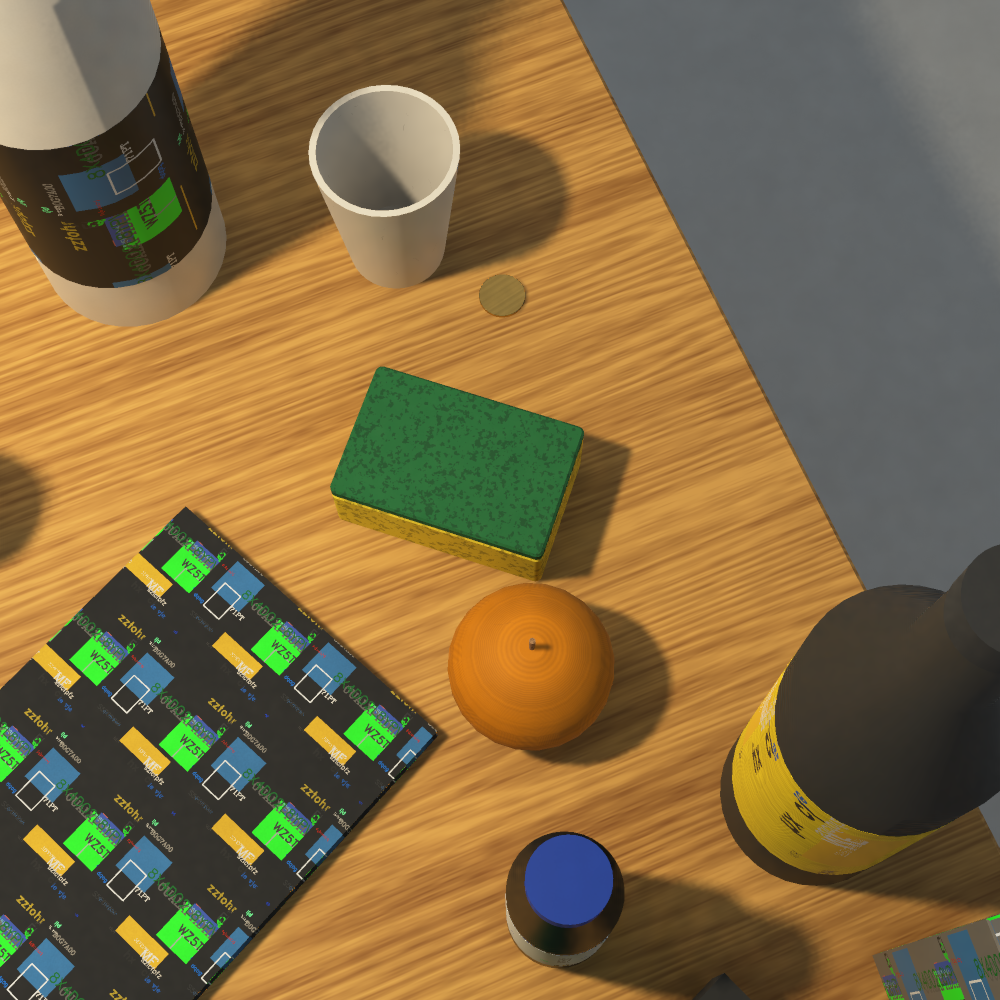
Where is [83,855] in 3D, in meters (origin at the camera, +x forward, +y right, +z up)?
(0.670, -0.173, -0.148)

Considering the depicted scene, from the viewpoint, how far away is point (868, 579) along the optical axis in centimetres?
145.9

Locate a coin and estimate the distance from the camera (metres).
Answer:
(502, 295), 0.763 metres

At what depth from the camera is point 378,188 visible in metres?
0.764

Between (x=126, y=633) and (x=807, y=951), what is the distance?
0.318 m

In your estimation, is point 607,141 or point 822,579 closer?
point 822,579

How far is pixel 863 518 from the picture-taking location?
1.479 metres

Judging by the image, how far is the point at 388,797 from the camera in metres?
0.687

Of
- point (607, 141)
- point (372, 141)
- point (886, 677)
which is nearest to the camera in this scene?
point (886, 677)

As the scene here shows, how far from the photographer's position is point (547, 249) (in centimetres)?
77.4

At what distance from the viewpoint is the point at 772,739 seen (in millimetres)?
551

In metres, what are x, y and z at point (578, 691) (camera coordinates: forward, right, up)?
(0.645, 0.031, -0.077)

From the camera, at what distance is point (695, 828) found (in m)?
0.682

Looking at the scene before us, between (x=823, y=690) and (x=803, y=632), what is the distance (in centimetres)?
21.7

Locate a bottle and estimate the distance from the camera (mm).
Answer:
(873, 731), 478 mm

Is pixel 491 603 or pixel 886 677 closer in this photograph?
pixel 886 677

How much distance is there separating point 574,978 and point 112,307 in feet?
1.188

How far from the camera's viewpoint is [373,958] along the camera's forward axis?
66.5 centimetres

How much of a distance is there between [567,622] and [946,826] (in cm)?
18.7
